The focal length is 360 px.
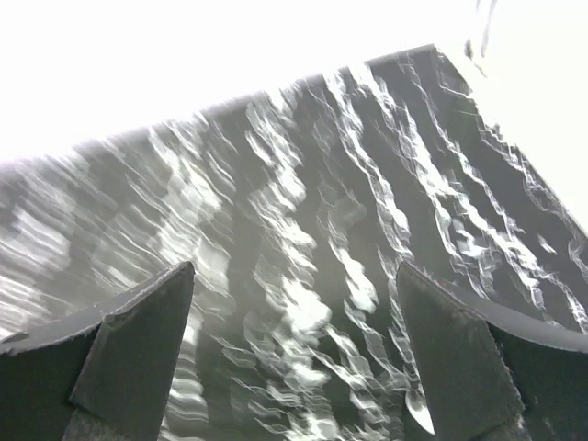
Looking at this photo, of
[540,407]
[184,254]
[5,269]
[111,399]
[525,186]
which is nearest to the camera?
[540,407]

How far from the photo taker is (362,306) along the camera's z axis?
12.92 inches

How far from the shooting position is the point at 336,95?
19.82 inches

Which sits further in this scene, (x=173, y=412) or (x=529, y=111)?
(x=529, y=111)

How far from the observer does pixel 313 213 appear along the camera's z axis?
0.400 metres

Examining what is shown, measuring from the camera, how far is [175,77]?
1.661 feet

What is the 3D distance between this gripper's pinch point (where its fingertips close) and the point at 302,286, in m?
0.208

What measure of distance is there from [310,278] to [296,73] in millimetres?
330

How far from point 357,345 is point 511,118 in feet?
1.037

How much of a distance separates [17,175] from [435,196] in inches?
24.85

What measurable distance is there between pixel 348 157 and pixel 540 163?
0.662ft

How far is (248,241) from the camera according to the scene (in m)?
0.398

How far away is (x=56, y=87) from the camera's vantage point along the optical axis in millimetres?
488

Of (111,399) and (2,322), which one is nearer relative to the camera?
(111,399)

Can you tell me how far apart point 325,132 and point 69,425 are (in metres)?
0.435

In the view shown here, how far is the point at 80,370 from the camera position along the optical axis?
0.240 ft

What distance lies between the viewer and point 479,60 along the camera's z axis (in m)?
0.479

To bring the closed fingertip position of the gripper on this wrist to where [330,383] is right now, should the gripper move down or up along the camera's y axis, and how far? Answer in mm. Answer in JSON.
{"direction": "down", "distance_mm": 113}

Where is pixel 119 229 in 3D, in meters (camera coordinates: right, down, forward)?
(-0.226, 0.006, 0.454)

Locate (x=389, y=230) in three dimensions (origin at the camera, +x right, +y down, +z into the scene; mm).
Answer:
(93, 6, 366)

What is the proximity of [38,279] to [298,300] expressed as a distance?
0.333 meters

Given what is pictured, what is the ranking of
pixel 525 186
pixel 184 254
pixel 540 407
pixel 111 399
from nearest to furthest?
pixel 540 407
pixel 111 399
pixel 525 186
pixel 184 254

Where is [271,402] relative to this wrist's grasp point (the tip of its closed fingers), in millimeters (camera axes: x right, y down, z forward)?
(-20, 130, 151)

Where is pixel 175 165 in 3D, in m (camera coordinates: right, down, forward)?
(-0.170, -0.081, 0.498)

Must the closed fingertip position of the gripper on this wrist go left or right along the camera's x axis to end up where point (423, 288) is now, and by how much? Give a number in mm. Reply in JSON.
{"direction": "right", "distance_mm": 44}

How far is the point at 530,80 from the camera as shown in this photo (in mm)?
424

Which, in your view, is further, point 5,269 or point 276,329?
point 5,269
